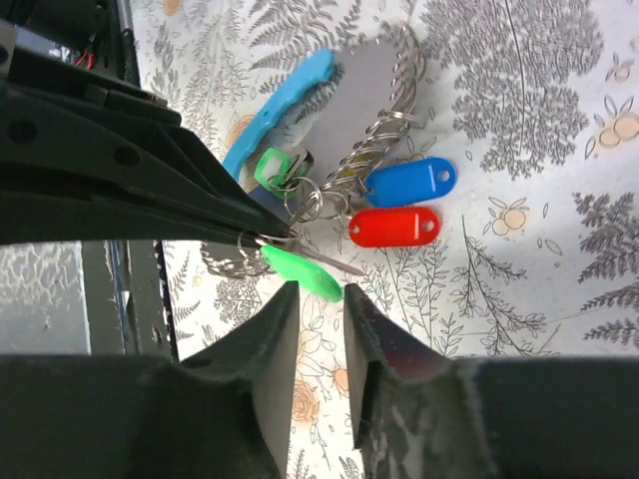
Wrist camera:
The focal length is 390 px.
Input: Is the red key left or right of the robot hand?
Output: right
Input: How far should the end effector advance along its axis to be level with the red key?
Output: about 6.1 cm
Input: How far are the pincers' tips from the light-blue grip located at (316, 70)?
Output: about 16.5 cm
